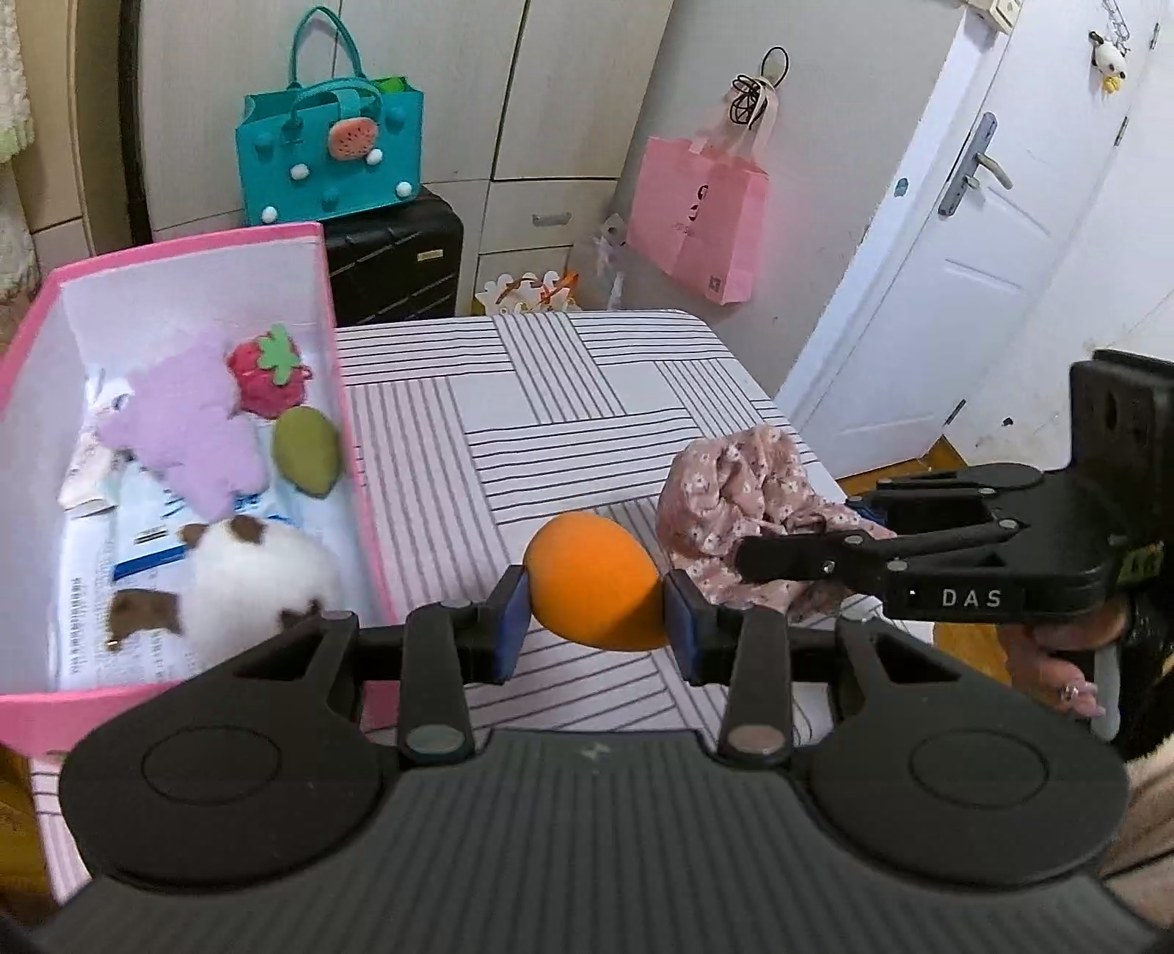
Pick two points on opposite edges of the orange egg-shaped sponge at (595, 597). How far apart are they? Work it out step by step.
Actual span ≈ 4.0 cm
Edge pixels: (585, 513), (601, 648)
Span in the image = sqrt((601 - 585)^2 + (648 - 513)^2) = 136 px
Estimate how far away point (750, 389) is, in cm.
49.0
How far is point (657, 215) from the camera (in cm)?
103.2
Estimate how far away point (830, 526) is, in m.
0.200
